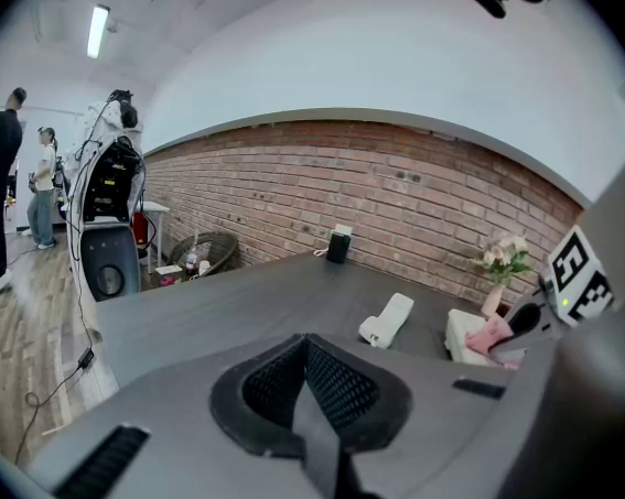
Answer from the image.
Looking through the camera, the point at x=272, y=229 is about 95.0 cm away.
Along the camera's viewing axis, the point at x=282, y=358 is 7.8 cm out.
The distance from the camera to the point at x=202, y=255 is 110.4 cm.
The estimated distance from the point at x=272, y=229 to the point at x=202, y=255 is 63.8 cm.
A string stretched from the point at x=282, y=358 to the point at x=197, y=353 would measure 14.0 cm.
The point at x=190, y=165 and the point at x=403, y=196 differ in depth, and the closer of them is the point at x=403, y=196.
